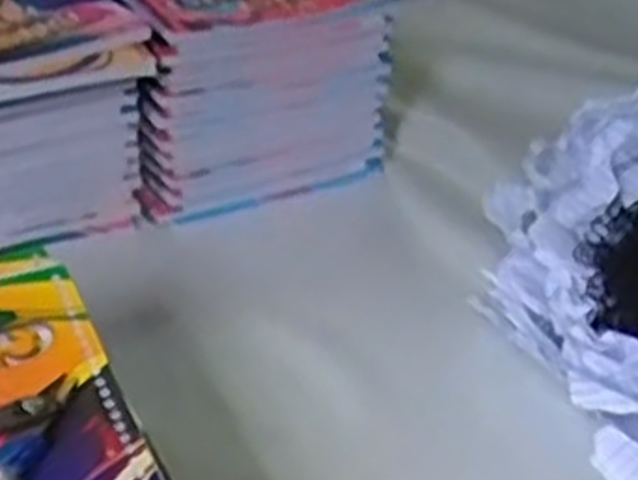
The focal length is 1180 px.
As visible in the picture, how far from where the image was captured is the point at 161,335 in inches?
25.03

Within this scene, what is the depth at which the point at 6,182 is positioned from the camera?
682mm

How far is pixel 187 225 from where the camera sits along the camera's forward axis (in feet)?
2.367

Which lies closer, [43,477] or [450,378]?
[43,477]

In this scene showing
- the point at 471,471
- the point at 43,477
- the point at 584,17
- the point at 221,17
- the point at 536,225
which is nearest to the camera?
the point at 43,477

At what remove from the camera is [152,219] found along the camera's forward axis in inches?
28.56

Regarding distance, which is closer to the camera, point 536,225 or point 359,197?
point 536,225

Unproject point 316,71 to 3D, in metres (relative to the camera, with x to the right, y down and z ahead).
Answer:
(-0.002, -0.102, 0.725)

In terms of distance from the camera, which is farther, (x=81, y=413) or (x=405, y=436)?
(x=405, y=436)

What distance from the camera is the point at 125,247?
70.0 centimetres

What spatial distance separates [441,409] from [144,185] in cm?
24.6

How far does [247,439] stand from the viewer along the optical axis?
57.3 cm

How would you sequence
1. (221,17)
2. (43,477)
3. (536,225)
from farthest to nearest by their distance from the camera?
(221,17)
(536,225)
(43,477)

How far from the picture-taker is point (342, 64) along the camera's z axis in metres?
0.733

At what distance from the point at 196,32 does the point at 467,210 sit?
19.8 cm

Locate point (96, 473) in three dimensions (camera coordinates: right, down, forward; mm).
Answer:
(-74, 77, 387)

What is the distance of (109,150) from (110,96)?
0.033 metres

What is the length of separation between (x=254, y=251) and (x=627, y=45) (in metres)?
0.391

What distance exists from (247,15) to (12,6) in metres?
0.141

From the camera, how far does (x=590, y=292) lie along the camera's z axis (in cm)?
59.1

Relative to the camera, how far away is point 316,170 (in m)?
0.758

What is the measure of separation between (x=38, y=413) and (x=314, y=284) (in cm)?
30.8

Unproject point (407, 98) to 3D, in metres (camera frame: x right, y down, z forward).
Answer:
(0.066, -0.105, 0.877)
